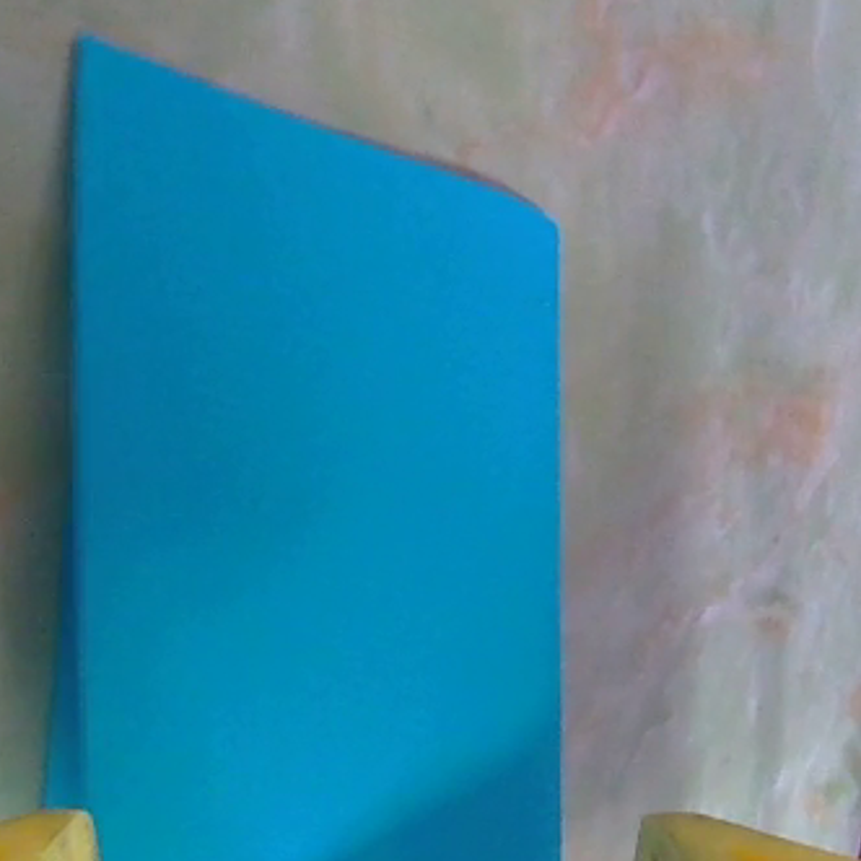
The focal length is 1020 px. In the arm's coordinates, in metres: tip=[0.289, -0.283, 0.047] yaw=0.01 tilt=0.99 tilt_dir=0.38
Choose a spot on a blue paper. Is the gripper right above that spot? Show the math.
Blue paper: pixel (302, 509)
Spot straight below the gripper: (152, 720)
Error right in the image ~ 0.025 m
Error up in the image ~ 0.019 m
Image right, in the arm's axes = (cos(yaw), sin(yaw)) = (cos(0.01), sin(0.01)) = (1.000, 0.010)
Image up, in the arm's axes = (-sin(yaw), cos(yaw)) = (-0.010, 1.000)
Move = error right * image right + error up * image up = 0.025 * (1.000, 0.010) + 0.019 * (-0.010, 1.000) = (0.025, 0.019) m
Target = tip + move = (0.289, -0.283) + (0.025, 0.019) = (0.314, -0.264) m
Length of the move = sqrt(0.025**2 + 0.019**2) = 0.031 m
Lined up (within 0.02 m)? 0.031 >= 0.02, so no
